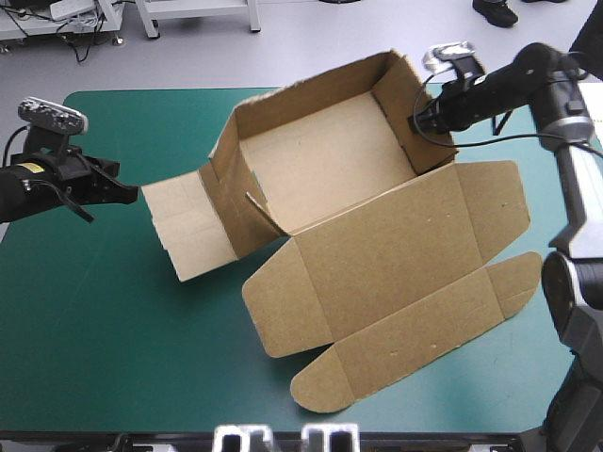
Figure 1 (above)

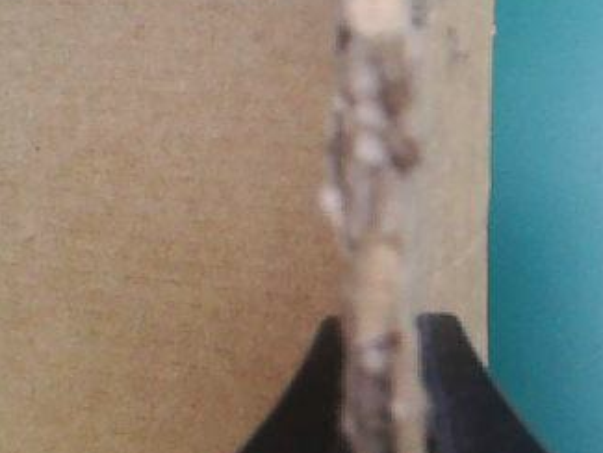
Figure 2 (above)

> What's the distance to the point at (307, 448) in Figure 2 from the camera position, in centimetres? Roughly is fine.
9
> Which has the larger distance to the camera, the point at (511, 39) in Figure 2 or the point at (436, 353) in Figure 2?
point at (511, 39) in Figure 2
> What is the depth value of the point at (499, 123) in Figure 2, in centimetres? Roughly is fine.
32
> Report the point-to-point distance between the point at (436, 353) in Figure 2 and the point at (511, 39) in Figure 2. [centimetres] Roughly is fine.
24
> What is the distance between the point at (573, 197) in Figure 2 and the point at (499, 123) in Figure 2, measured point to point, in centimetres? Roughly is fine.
4
